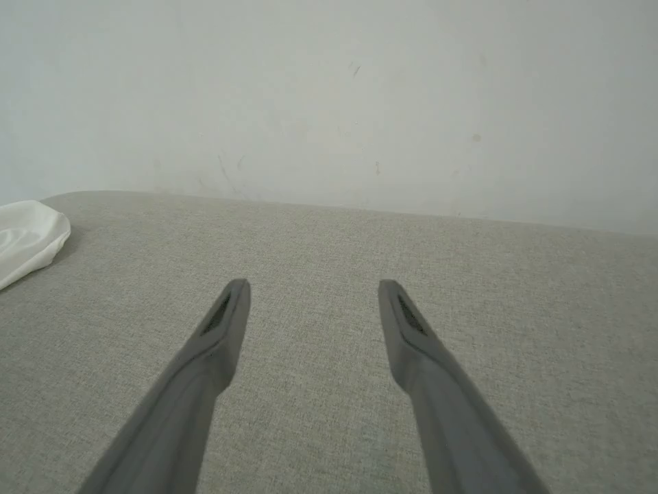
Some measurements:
In this image, the depth of the pale wall at pixel (360, 89) is roughly 43 cm.
Measured point to point, the spot at pixel (188, 295) and the pale wall at pixel (360, 89) are 33 cm apart.
The camera's distance to the spot at pixel (321, 322) comes out to 23 cm.
Going straight from the spot at pixel (346, 112) to the spot at pixel (657, 166) covers 37 cm.
The estimated distance from the spot at pixel (322, 346) to the spot at pixel (213, 130) is 45 cm.
In camera coordinates, the spot at pixel (657, 166) has a depth of 39 cm.
From the spot at pixel (321, 322) to the spot at pixel (584, 243) it is 25 cm.
